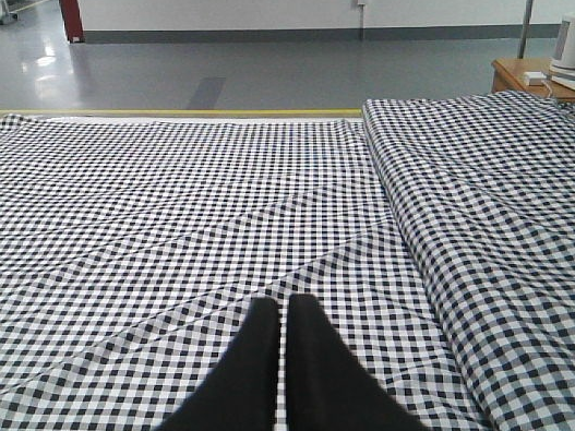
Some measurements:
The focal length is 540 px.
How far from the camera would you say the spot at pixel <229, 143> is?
In this image, the depth of the spot at pixel <229, 143> is roughly 140.3 centimeters.
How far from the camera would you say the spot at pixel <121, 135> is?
In this image, the depth of the spot at pixel <121, 135> is roughly 146.1 centimeters.
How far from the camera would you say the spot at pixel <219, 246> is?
In this image, the depth of the spot at pixel <219, 246> is roughly 96.9 centimeters.
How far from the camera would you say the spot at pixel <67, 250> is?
In this image, the depth of the spot at pixel <67, 250> is roughly 97.2 centimeters.
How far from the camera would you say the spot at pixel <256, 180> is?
In this image, the depth of the spot at pixel <256, 180> is roughly 119.5 centimeters.
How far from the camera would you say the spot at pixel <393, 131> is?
In this image, the depth of the spot at pixel <393, 131> is roughly 125.0 centimeters.
